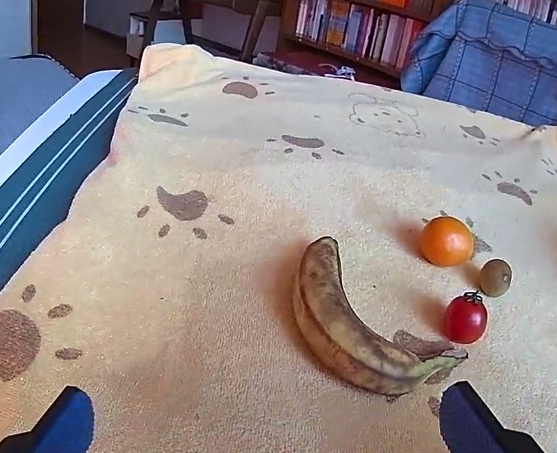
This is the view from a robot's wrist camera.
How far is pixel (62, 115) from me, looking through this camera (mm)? 453 millimetres
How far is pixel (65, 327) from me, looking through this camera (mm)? 206 millimetres
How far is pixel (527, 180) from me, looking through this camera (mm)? 467 millimetres
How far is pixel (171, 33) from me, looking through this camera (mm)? 2813 millimetres
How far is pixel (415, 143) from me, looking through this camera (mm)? 483 millimetres
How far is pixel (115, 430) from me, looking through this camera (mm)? 170 millimetres
